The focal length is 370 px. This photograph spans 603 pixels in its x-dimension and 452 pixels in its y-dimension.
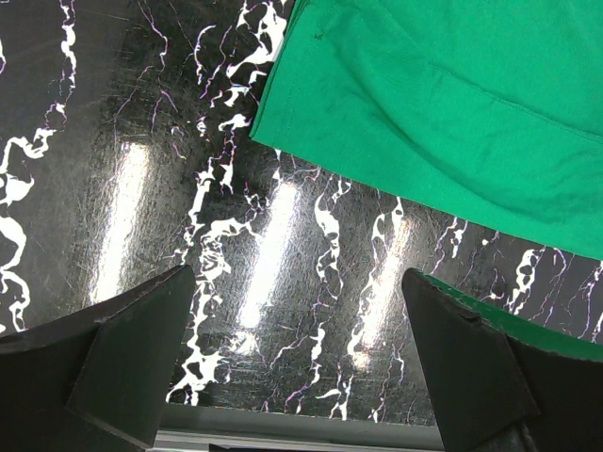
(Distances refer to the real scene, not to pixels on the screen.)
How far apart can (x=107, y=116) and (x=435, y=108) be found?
245 mm

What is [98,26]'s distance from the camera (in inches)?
9.06

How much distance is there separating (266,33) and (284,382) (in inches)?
10.91

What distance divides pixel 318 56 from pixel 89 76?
0.15 m

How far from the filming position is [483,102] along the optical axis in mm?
308

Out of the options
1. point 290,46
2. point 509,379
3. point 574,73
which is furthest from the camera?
point 574,73

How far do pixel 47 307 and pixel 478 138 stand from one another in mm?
361

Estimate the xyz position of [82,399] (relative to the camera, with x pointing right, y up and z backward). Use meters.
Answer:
(-0.044, -0.034, -0.073)

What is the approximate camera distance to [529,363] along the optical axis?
0.230 feet

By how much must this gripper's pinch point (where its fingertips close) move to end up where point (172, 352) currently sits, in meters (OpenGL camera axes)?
(-0.043, -0.023, 0.023)

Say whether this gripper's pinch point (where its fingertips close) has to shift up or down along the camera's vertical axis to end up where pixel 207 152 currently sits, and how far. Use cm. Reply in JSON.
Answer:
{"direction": "up", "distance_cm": 7.5}

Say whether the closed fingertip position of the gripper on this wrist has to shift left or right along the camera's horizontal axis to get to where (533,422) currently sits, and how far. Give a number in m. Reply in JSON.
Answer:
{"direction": "right", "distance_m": 0.046}

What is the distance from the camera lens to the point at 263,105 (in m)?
0.26

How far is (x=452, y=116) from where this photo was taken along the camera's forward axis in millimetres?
303

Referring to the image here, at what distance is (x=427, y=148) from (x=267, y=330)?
0.657 ft

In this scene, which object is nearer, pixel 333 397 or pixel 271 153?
pixel 271 153

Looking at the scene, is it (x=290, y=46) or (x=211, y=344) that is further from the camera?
(x=211, y=344)

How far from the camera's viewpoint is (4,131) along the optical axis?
0.751ft

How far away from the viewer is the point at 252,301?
294 mm

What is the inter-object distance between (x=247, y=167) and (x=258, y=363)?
162mm

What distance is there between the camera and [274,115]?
26.2 cm

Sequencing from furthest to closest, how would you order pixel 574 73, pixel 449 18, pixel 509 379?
1. pixel 574 73
2. pixel 449 18
3. pixel 509 379

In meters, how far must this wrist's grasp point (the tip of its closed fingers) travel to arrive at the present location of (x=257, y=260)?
0.14

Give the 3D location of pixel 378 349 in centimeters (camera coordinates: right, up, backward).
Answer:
(6.9, -11.0, -33.4)

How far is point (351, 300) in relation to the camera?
0.32 metres

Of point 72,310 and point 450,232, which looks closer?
point 72,310

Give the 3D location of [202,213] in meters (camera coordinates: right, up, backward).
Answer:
(-0.074, 0.012, -0.270)
